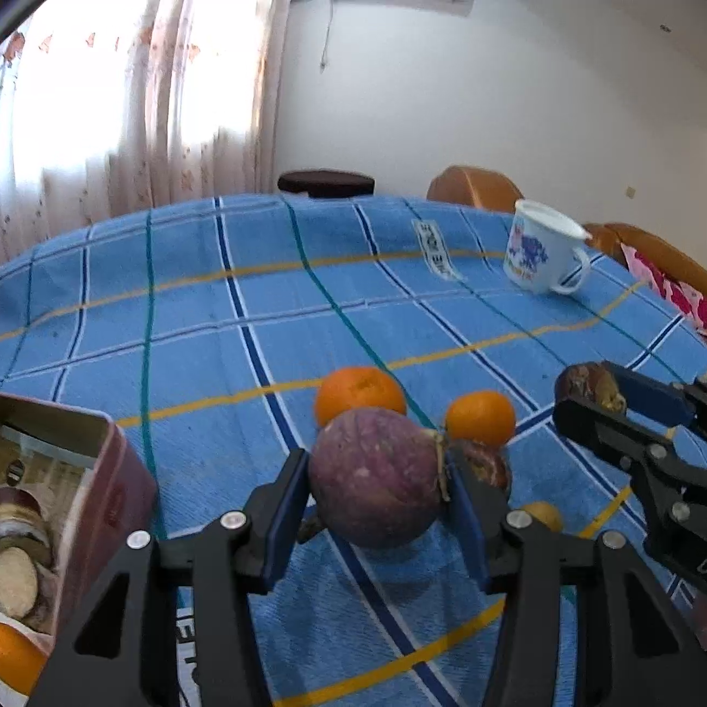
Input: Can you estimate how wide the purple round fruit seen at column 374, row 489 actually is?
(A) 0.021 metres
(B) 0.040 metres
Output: (B) 0.040 metres
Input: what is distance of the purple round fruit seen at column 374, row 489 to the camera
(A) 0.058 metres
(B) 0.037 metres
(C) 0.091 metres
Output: (C) 0.091 metres
